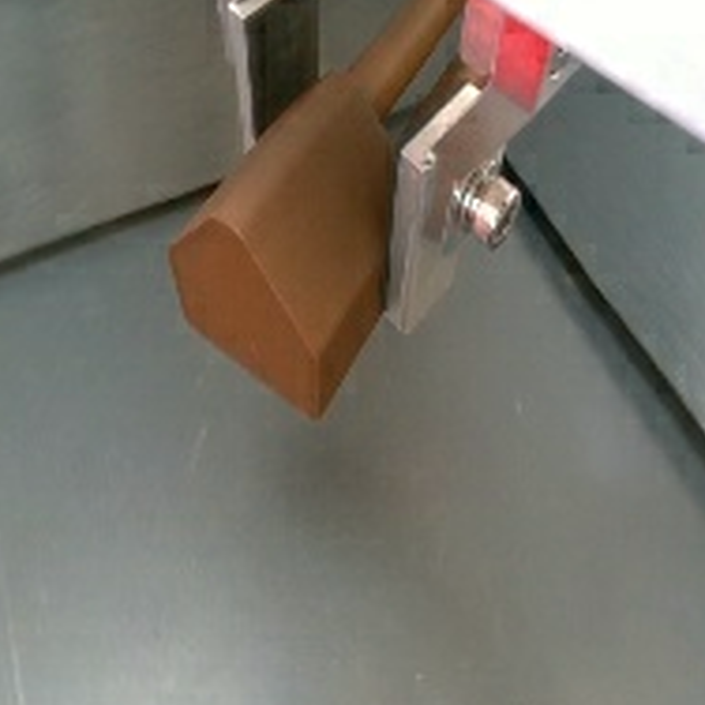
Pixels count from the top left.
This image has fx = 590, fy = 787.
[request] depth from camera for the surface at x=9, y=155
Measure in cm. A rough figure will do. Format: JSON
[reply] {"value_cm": 23}
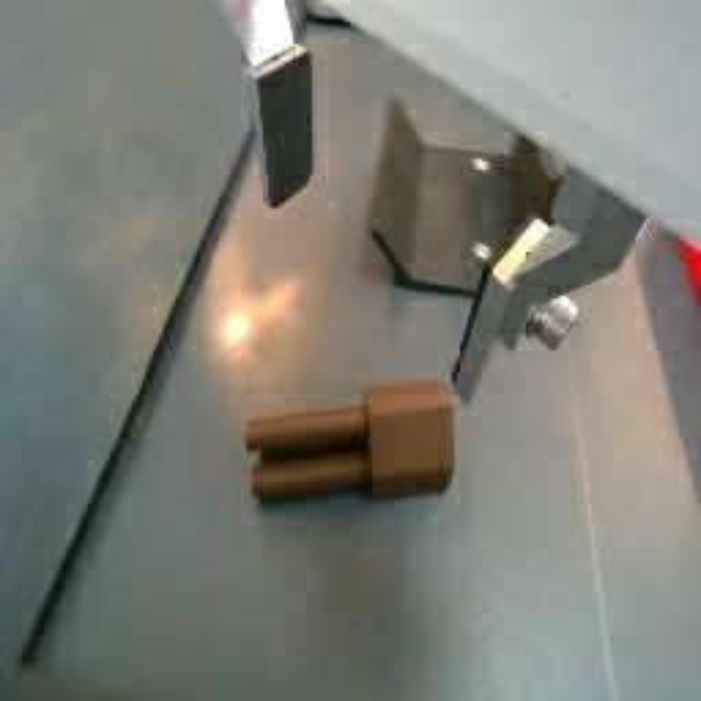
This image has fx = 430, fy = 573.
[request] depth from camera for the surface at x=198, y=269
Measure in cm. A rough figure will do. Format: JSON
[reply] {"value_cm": 30}
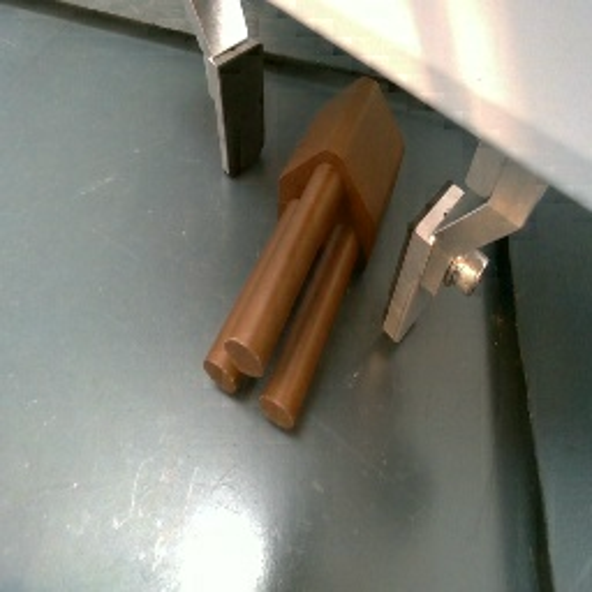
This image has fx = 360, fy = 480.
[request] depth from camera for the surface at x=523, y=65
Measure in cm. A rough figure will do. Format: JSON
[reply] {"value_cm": 6}
